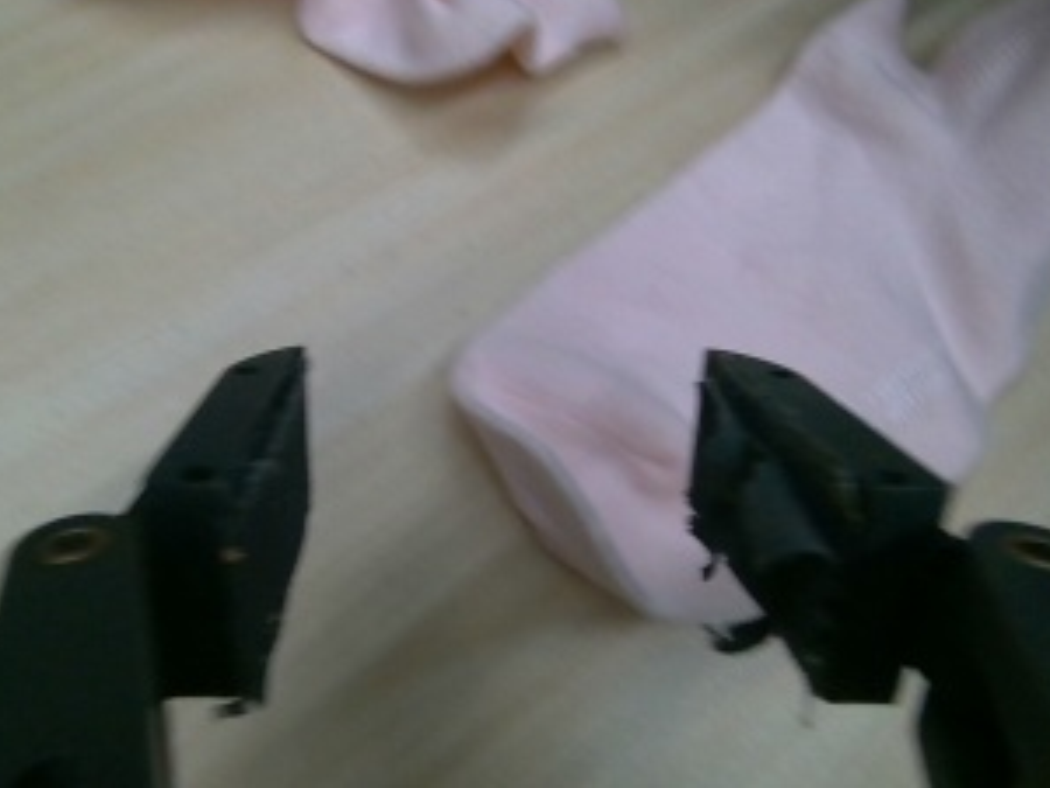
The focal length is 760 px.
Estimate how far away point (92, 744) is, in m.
0.048
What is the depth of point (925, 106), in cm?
18.9
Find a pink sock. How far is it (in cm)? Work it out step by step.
Pixel: (848, 253)
Edges: (735, 135), (985, 414)
Apparent size = sqrt((985 - 735)^2 + (414 - 135)^2) = 375 px
Physical size: about 8.0 cm
Depth = focal length * physical size / apparent size = 760 * 8.0 / 375 = 16.2 cm
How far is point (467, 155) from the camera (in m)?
0.168
